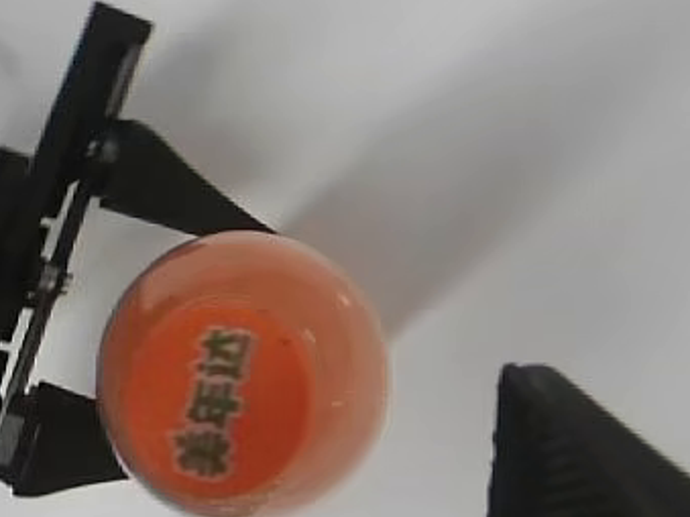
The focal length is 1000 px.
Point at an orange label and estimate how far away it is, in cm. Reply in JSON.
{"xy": [220, 389], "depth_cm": 15.0}
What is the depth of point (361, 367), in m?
0.20
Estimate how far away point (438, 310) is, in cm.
39.1
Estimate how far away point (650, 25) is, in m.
0.39
